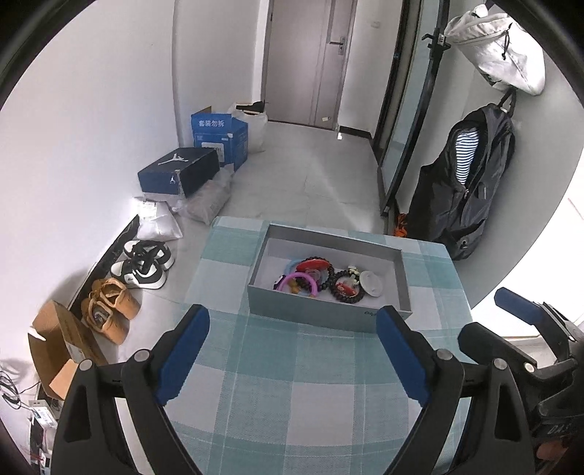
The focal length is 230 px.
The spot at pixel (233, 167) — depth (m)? 1.272
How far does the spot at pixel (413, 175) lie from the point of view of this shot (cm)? 89.7
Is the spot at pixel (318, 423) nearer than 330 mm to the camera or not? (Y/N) Y
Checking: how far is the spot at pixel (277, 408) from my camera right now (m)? 0.190
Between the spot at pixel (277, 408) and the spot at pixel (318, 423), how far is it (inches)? 1.8
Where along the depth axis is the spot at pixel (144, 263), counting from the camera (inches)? 27.1
